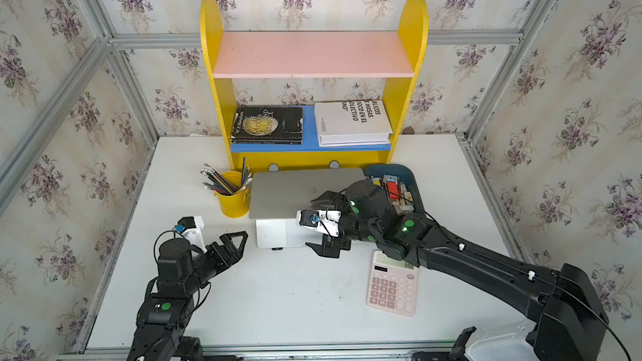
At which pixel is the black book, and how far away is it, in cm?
(283, 125), 103.6 cm
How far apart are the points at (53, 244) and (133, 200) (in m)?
0.335
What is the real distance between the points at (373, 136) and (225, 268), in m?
0.569
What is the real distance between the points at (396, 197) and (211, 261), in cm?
59.1
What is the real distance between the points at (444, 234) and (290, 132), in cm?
58.6
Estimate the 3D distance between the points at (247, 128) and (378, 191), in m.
0.559
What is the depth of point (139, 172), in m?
1.167
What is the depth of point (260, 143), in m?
0.993
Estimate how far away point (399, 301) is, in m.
0.838
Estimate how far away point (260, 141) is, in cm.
99.9
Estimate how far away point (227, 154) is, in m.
1.010
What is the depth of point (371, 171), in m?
1.049
